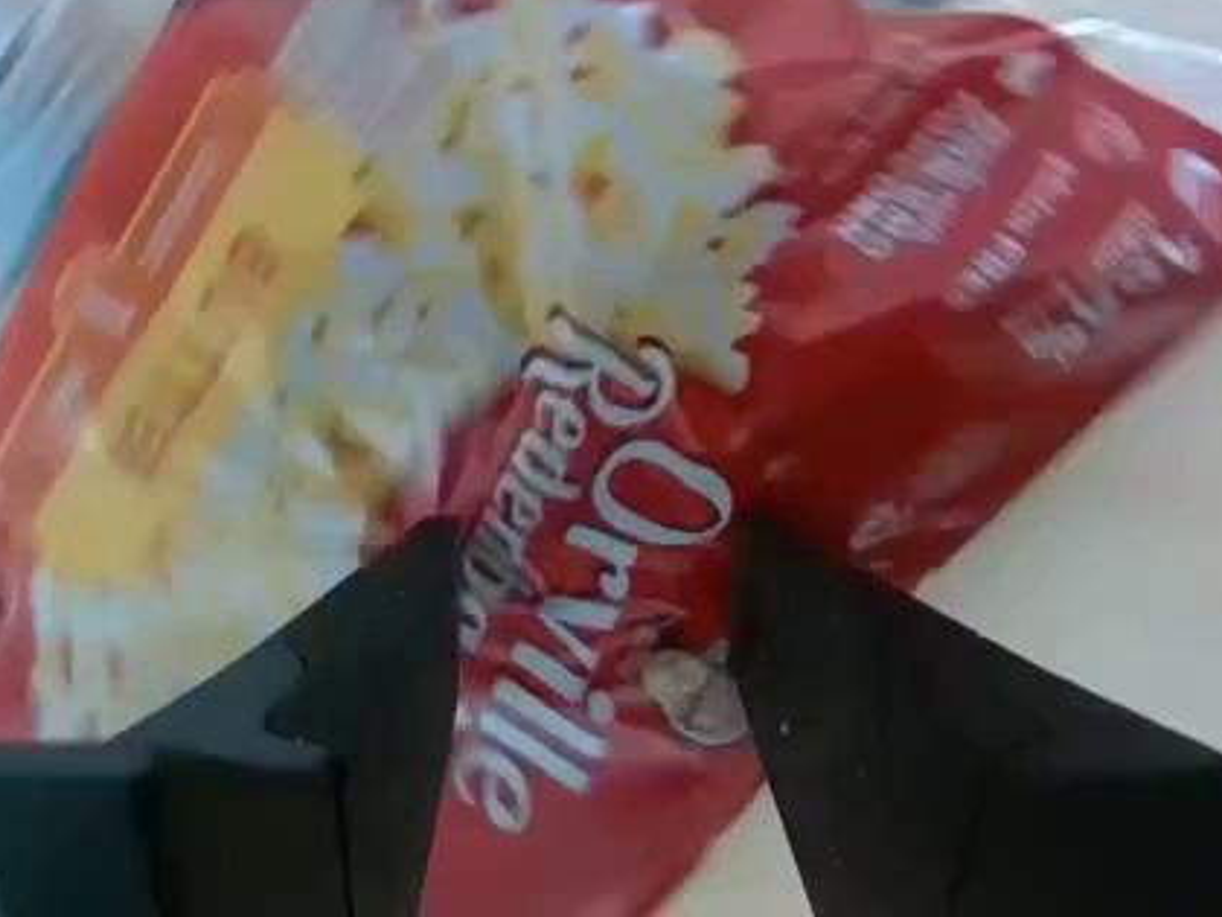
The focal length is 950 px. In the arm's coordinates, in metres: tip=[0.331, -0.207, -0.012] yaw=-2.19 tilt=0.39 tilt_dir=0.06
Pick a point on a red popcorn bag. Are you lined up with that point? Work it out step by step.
Red popcorn bag: at (673, 423)
Going straight down, the gripper lands at: (592, 557)
Error right in the image ~ 0.010 m
Error up in the image ~ 0.017 m
Image right, in the arm's axes = (cos(yaw), sin(yaw)) = (cos(-2.19), sin(-2.19)) = (-0.580, -0.814)
Image up, in the arm's axes = (-sin(yaw), cos(yaw)) = (0.814, -0.580)
Move = error right * image right + error up * image up = 0.010 * (-0.580, -0.814) + 0.017 * (0.814, -0.580) = (0.008, -0.018) m
Goal = tip + move = (0.331, -0.207) + (0.008, -0.018) = (0.339, -0.225) m
Length of the move = sqrt(0.008**2 + (-0.018)**2) = 0.01970 m
Lined up (within 0.02 m)? 0.01970 < 0.02, so yes
